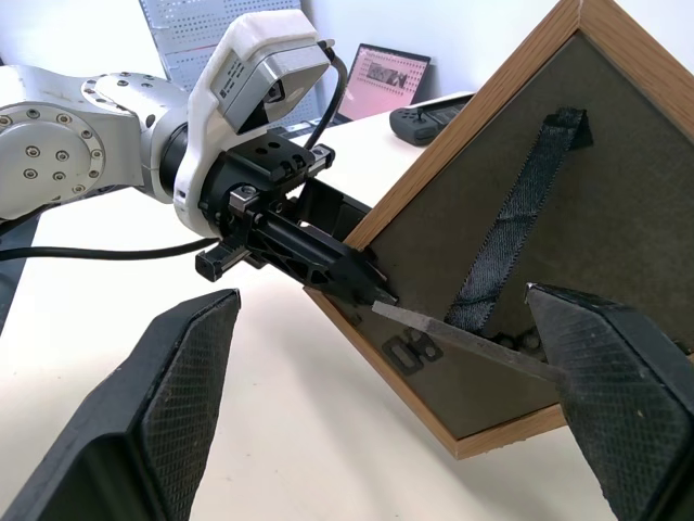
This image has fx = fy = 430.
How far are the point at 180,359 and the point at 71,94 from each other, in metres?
approx 0.185 metres

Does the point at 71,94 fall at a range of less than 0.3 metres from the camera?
Yep.

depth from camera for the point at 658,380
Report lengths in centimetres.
Maybe 6.1 centimetres.

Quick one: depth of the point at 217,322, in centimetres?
It's roughly 8.5 centimetres from the lens.

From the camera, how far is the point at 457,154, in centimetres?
Around 15.0 centimetres.

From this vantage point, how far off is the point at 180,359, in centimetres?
Estimated at 6.8 centimetres.

